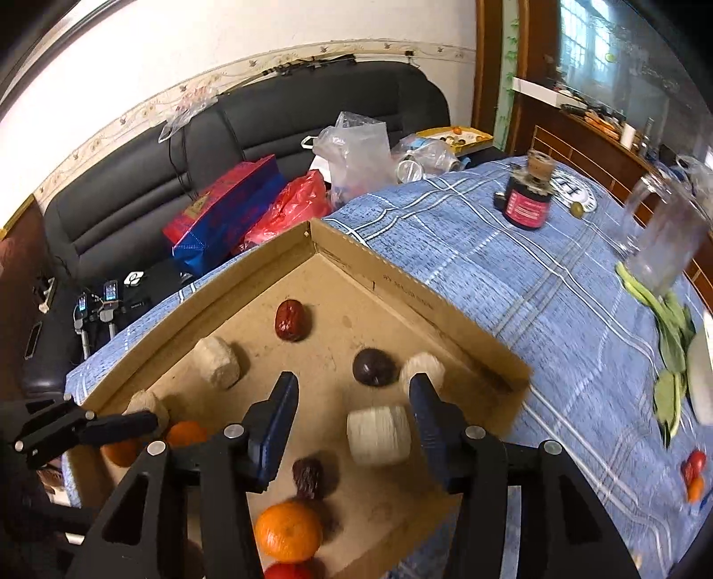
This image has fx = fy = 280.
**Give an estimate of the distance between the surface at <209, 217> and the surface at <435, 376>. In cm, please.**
~57.3 centimetres

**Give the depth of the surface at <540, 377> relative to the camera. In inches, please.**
It's about 6.5 inches away.

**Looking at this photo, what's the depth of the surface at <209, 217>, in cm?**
Estimated at 52.5 centimetres.

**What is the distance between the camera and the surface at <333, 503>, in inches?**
It's roughly 5.1 inches from the lens.

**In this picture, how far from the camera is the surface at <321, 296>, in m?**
Close to 0.214 metres.

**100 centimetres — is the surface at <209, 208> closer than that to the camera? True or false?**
True

